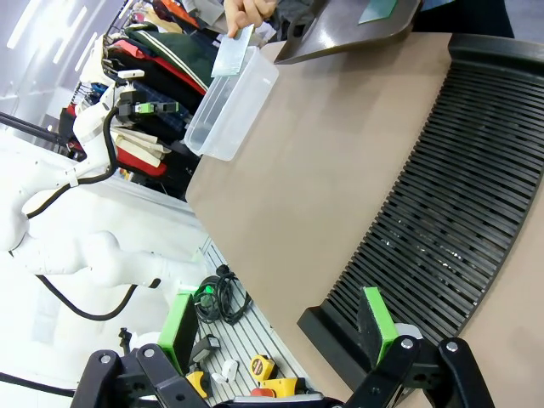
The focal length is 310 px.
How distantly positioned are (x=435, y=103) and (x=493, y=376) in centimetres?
35.5

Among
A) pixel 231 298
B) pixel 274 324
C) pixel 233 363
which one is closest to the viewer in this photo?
pixel 274 324

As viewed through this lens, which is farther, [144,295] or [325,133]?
[144,295]

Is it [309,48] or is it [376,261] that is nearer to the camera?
[376,261]

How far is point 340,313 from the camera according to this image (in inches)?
15.42

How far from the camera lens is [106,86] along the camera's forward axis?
164.9 centimetres

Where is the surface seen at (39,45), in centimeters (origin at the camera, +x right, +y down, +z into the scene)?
(-297.6, -210.9, 268.4)

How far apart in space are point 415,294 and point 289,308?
23.2 centimetres

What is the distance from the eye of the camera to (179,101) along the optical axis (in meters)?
1.783

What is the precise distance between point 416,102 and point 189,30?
3.430m

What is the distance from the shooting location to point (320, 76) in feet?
2.104

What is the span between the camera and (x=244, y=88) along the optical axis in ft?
2.430

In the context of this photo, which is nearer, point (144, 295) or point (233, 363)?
point (233, 363)

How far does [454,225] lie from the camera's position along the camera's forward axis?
1.011 feet

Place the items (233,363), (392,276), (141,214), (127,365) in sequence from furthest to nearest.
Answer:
(141,214), (233,363), (392,276), (127,365)

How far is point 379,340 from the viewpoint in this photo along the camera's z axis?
10.3 centimetres

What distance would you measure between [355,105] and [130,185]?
1.996 meters

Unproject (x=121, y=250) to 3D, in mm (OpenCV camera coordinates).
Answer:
(-467, 123, 868)

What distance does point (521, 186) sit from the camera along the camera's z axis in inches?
9.94

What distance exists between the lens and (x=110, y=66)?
1.577 metres

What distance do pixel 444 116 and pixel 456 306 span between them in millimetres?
245

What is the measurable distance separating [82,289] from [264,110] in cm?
183.2

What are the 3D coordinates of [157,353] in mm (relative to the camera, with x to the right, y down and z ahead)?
(-40, 50, 94)
